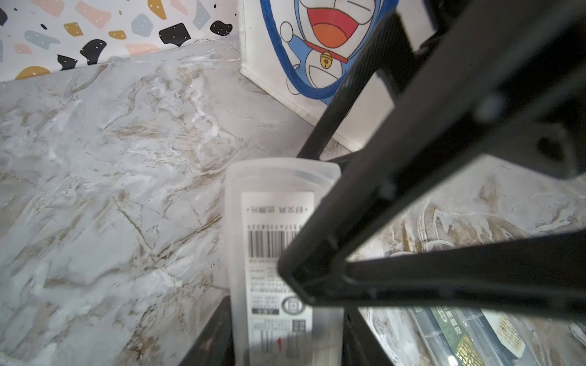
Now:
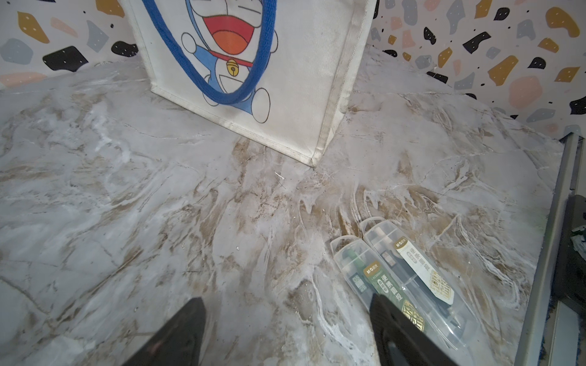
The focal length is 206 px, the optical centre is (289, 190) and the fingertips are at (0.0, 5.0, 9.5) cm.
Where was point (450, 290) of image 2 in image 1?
[521, 342]
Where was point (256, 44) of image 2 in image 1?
[357, 40]
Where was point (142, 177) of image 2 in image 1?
[226, 152]
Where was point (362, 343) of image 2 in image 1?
[407, 361]
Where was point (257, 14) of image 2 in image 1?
[366, 11]
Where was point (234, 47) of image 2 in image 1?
[332, 40]
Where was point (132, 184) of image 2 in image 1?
[217, 157]
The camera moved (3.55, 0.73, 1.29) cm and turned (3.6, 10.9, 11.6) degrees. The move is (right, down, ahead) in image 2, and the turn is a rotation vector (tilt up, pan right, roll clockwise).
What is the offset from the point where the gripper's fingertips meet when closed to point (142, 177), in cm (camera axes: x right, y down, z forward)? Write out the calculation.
Same point in image 1: (226, 152)
Lens distortion: small
With the camera's turn undone = (226, 152) rotated by (-3.6, -10.9, -11.6) degrees = (175, 181)
Shift in x = 175 − 142 = 33 px
Pixels from centre = 175 − 289 = -114 px
Depth = (focal length × move right − pixels from centre × move ahead) ÷ shift = (206 × 3.55 − (-114) × 1.29) ÷ 33 = (731.3 − (-147.06)) ÷ 33 = 878.36 ÷ 33 = 26.6 cm
Right of the camera = (x − centre x) × depth ÷ focal length = (142 − 289) × 26.6 ÷ 206 = -19.0 cm
Down from the camera = (y − centre y) × depth ÷ focal length = (177 − 190) × 26.6 ÷ 206 = -1.7 cm
Offset = (right, down, depth) − fingertips = (-19.0, -1.7, 26.6) − (0.0, 5.0, 9.5) = (-19.0, -6.7, 17.1) cm
Between the fingers? no
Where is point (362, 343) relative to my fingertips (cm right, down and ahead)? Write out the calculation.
Same point in image 1: (407, 361)
Lens distortion: small
With the camera's turn undone = (407, 361) rotated by (-3.6, -10.9, -11.6) degrees = (394, 343)
Shift in x = 394 − 362 = 32 px
Pixels from centre = 394 − 289 = 105 px
Depth = (focal length × move right − pixels from centre × move ahead) ÷ shift = (206 × 3.55 − 105 × 1.29) ÷ 32 = (731.3 − 135.45) ÷ 32 = 595.85 ÷ 32 = 18.6 cm
Right of the camera ≈ 6.6 cm
Down from the camera ≈ 13.0 cm
Offset = (right, down, depth) − fingertips = (6.6, 13.0, 18.6) − (0.0, 5.0, 9.5) = (6.6, 8.0, 9.1) cm
Between the fingers? no
